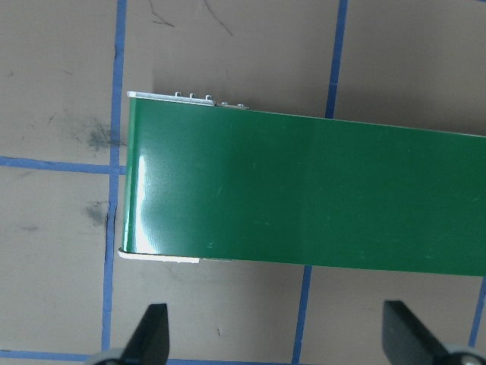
Q: What's the horizontal offset of the belt seen at (304, 191) from the tool tip in this view? (Unit: inches) Leave out the unit. Count right as positive.
A: 1.8
Q: How far ahead of your fingertips is the belt seen at (304, 191), counting only the way the gripper faces? (Unit: inches) Leave out the unit.
A: 7.7
